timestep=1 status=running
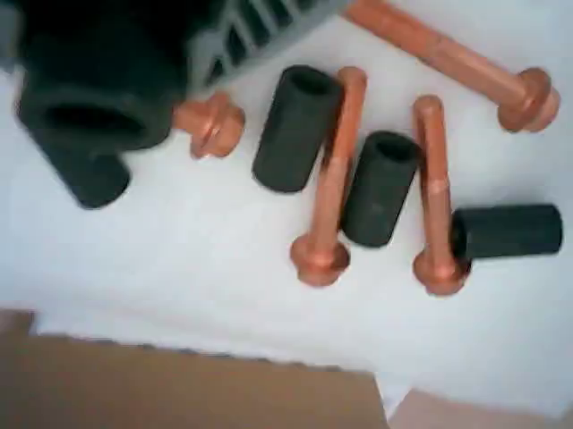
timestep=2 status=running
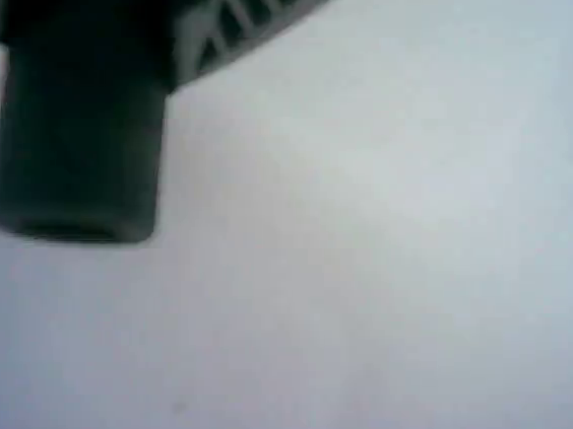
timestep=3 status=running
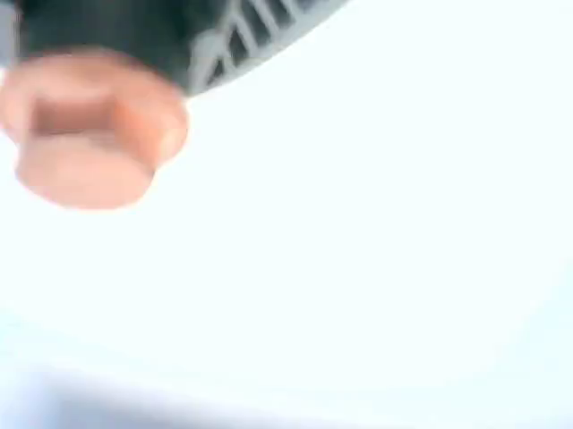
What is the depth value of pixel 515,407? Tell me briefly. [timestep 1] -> Maybe 0.188m.
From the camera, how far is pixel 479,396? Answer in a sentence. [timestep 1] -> I'd estimate 0.187m.
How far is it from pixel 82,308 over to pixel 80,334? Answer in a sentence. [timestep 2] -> That's roughly 0.010m.
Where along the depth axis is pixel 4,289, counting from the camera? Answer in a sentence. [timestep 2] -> That's 0.164m.
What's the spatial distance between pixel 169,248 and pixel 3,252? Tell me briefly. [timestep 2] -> Straight line: 0.057m.
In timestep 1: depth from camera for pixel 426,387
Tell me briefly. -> Somewhere near 0.185m.
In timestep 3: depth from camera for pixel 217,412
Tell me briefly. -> Around 0.179m.
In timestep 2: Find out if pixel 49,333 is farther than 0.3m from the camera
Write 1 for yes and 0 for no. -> 0
